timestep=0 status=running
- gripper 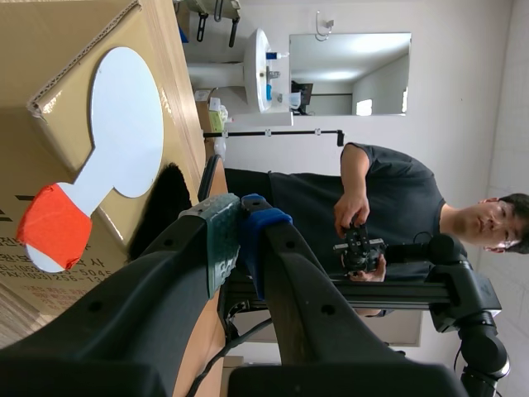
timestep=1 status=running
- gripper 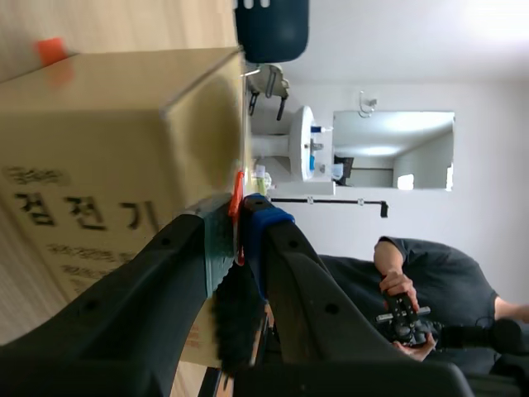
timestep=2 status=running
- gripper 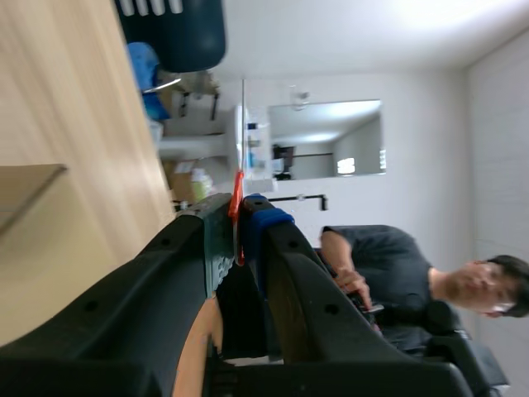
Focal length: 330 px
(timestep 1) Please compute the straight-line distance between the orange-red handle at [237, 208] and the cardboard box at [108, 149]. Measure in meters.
~0.06m
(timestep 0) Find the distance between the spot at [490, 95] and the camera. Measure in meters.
I'd estimate 2.56m.
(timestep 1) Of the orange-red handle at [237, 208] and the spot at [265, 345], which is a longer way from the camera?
Looks like the spot at [265, 345].
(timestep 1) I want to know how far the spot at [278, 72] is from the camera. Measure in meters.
About 2.25m from the camera.
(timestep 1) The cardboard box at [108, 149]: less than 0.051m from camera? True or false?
False.
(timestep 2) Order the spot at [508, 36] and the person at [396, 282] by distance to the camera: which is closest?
Going with the person at [396, 282].
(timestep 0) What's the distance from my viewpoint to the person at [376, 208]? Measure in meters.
Maybe 1.06m.
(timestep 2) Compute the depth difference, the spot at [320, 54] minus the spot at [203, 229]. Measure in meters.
2.28m behind.
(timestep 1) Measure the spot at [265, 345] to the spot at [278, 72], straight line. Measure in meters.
About 1.88m.
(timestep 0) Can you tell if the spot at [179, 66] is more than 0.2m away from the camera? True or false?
True.
